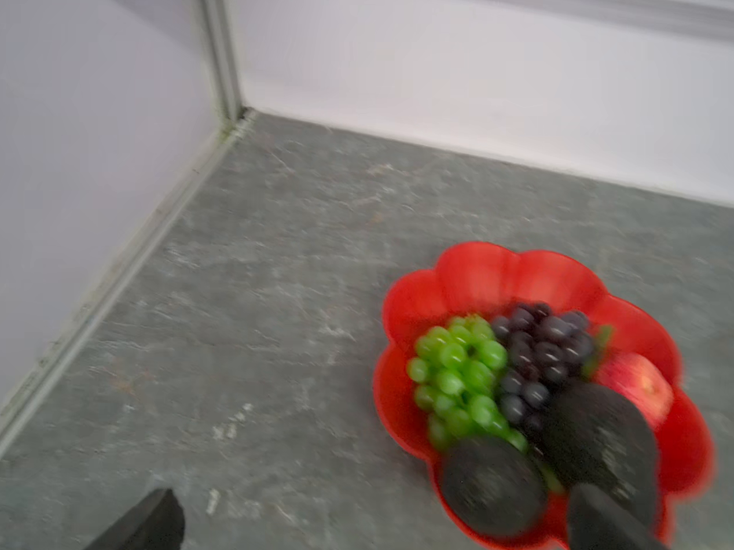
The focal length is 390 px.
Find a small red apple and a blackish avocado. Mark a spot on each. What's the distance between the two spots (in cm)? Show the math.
Small red apple: at (630, 375), depth ≈ 29.1 cm
Blackish avocado: at (491, 483), depth ≈ 23.3 cm
Offset in the image plane ≈ 13.1 cm
Depth offset = 29.1 - 23.3 = 5.8 cm
Distance = sqrt(offset in the image plane^2 + depth offset^2) = sqrt(13.1^2 + 5.8^2) = 14.3 cm
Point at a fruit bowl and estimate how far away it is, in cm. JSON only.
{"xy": [479, 278], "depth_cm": 38.5}
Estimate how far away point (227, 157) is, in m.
0.525
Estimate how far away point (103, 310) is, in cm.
37.7
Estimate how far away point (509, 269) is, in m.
0.385
